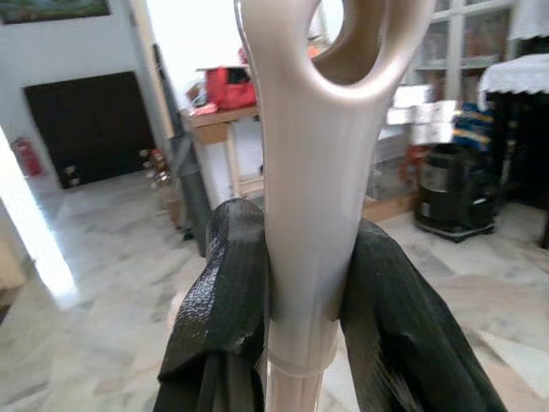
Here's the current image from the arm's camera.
> Distance from camera to the surface at 220,211 minus distance to the surface at 310,230: what is it (millimeters)?
29 mm
> Next, the distance between the surface at 267,215 and the beige broom handle at 312,223. Give it in millimeters.
12 mm
> what depth is the beige broom handle at 312,223 at
Give it in millimeters.
68 mm
